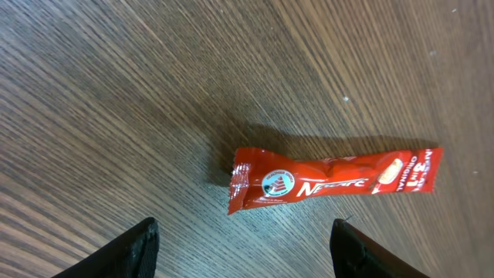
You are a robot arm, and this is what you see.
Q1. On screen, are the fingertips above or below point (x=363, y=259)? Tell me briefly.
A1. The fingertips appear above point (x=363, y=259) in the camera image.

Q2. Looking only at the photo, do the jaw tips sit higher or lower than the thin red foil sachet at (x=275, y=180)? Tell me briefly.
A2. The jaw tips are lower in the photo.

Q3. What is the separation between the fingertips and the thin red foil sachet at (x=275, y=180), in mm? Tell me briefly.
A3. It measures 28 millimetres.

